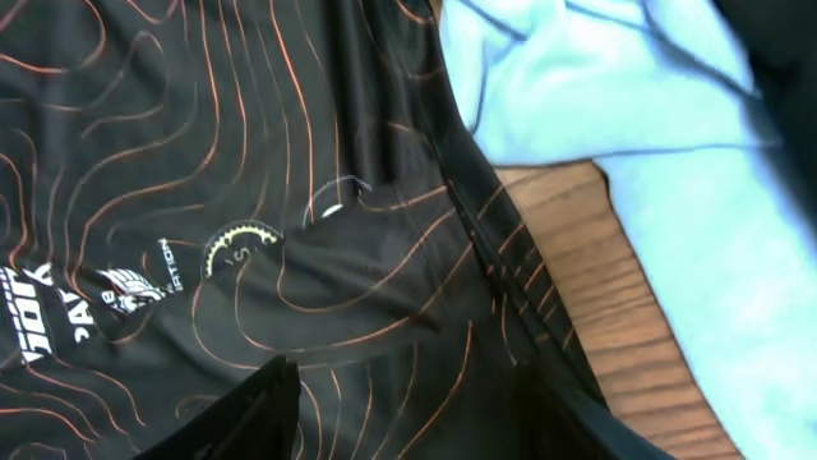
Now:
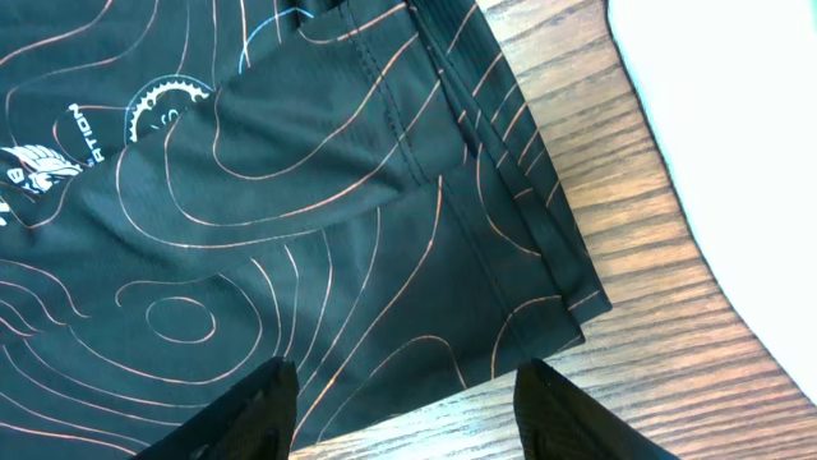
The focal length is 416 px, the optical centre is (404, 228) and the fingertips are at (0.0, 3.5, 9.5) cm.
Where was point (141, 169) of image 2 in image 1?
[214, 298]
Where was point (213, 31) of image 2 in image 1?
[285, 189]
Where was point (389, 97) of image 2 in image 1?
[430, 254]
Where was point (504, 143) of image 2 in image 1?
[525, 294]
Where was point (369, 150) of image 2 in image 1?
[412, 297]
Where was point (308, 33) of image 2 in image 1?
[365, 202]
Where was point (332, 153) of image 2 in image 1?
[379, 297]
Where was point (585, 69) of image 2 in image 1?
[591, 235]
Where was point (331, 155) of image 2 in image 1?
[378, 298]
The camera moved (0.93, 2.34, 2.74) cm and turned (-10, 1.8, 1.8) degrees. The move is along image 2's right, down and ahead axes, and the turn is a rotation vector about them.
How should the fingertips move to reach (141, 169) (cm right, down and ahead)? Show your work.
Same point in image 1: (214, 298)
Lens distortion: small
With the camera's turn undone = (214, 298) rotated by (10, -1.8, -1.8) degrees = (202, 231)
Shift in y = 231 − 169 = 62 px
Pixels from centre = 231 − 228 = 3 px
Depth = (focal length × move down − pixels from centre × move ahead) ÷ shift = (416 × 2.34 − 3 × 2.74) ÷ 62 = (973.44 − 8.22) ÷ 62 = 965.22 ÷ 62 = 15.6 cm
Right of the camera = (x − centre x) × depth ÷ focal length = (141 − 404) × 15.6 ÷ 416 = -9.9 cm
Down from the camera = (y − centre y) × depth ÷ focal length = (169 − 228) × 15.6 ÷ 416 = -2.2 cm
From the fingertips = (right, down, depth) − fingertips = (-9.9, -2.2, 15.6) − (0.0, 3.5, 9.5) = (-9.9, -5.7, 6.1) cm
If I closed now, would that point be between the fingertips? no
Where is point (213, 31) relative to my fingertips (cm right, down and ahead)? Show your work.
Same point in image 1: (285, 189)
Lens distortion: small
With the camera's turn undone = (285, 189) rotated by (10, -1.8, -1.8) degrees = (264, 117)
Shift in y = 117 − 31 = 86 px
Pixels from centre = 117 − 228 = -111 px
Depth = (focal length × move down − pixels from centre × move ahead) ÷ shift = (416 × 2.34 − (-111) × 2.74) ÷ 86 = (973.44 − (-304.14)) ÷ 86 = 1277.58 ÷ 86 = 14.9 cm
Right of the camera = (x − centre x) × depth ÷ focal length = (213 − 404) × 14.9 ÷ 416 = -6.8 cm
Down from the camera = (y − centre y) × depth ÷ focal length = (31 − 228) × 14.9 ÷ 416 = -7.1 cm
From the fingertips = (right, down, depth) − fingertips = (-6.8, -7.1, 14.9) − (0.0, 3.5, 9.5) = (-6.8, -10.6, 5.4) cm
If I closed now, would that point be between the fingertips? no
